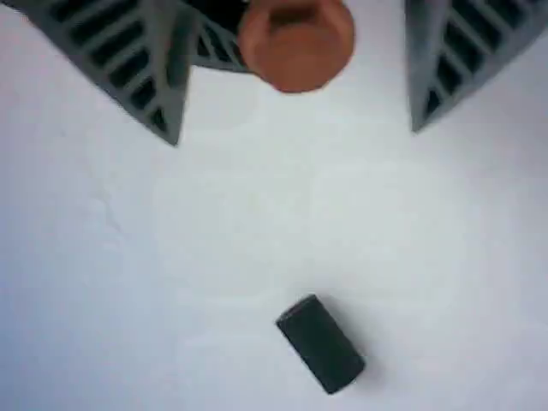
Please tell me the depth of pixel 98,174 as seen from the camera. (in m) Answer: 0.242
Distance from pixel 86,345 to pixel 165,346 (m)? Answer: 0.043
How far back from the lens is pixel 145,276 (m)? Answer: 0.238
how far away is pixel 61,103 from the camera in this shot
(in m) Answer: 0.243
